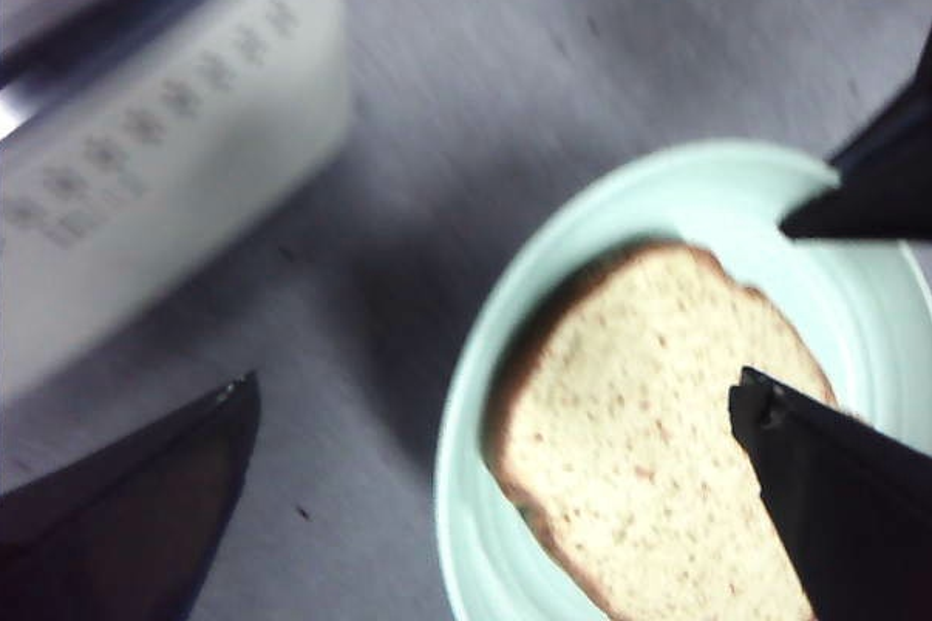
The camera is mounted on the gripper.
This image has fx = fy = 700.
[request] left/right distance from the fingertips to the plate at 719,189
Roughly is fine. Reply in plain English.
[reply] Something like 0.07 m to the right.
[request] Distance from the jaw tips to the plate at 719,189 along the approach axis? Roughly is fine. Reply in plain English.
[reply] Roughly 0.09 m ahead of the tips.
